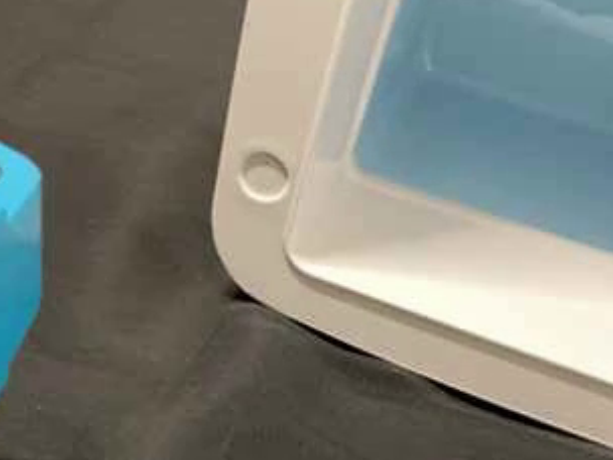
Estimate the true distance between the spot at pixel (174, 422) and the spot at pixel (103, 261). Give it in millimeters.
90mm
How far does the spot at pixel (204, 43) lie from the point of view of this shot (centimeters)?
53.2cm
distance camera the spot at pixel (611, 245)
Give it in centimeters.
37.6cm
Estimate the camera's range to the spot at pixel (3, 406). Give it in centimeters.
26.5cm
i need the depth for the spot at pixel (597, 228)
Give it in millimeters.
384mm
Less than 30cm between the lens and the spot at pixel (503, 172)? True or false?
False
